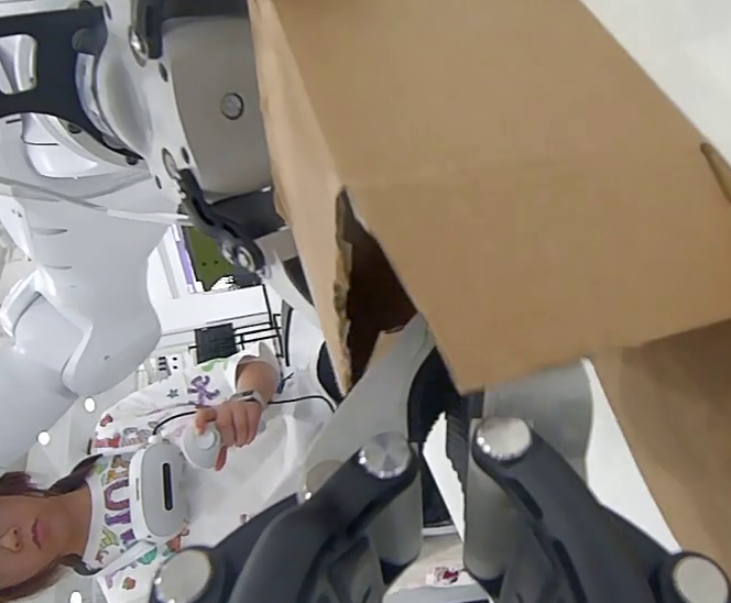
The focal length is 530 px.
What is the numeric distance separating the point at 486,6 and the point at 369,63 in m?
0.037

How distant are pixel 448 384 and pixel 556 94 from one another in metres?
0.066

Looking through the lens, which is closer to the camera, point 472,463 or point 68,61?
point 472,463

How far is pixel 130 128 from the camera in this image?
22.4 cm

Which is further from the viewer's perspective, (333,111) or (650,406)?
(650,406)

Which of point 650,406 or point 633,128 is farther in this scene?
point 650,406

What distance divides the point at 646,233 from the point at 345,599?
3.17 inches

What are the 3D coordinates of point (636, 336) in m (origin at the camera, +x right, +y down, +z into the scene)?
(0.046, 0.006, 0.084)

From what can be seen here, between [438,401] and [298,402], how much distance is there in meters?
0.863

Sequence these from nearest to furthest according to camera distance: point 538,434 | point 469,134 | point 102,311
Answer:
point 538,434, point 469,134, point 102,311

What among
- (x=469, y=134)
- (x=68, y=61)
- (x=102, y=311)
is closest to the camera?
(x=469, y=134)

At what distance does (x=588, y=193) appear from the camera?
9.5 cm

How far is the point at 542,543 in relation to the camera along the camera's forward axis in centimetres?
7.0

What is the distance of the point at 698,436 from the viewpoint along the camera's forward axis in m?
0.117

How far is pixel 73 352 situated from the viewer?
497mm

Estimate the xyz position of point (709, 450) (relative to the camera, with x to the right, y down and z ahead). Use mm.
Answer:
(82, 36, 113)

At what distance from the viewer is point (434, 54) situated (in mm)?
112

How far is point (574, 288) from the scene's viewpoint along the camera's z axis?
0.088 meters

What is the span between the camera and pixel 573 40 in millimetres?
116

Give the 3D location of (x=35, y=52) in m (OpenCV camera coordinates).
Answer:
(-0.125, -0.095, 0.215)

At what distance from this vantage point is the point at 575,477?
74 mm

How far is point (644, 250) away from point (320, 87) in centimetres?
7.0

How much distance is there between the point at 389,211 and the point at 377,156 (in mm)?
12
